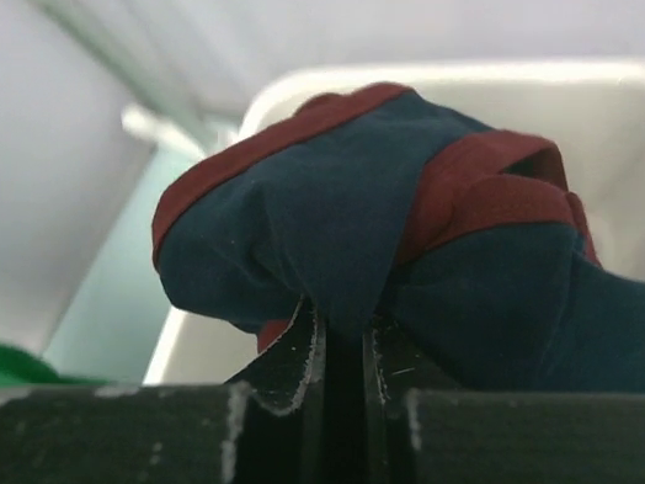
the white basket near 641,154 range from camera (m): 0.28
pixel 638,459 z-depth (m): 0.03
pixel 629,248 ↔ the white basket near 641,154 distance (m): 0.06
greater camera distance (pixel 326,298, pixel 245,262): pixel 245,262
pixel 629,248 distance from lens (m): 0.30
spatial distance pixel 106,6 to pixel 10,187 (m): 0.24
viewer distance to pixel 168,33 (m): 0.54
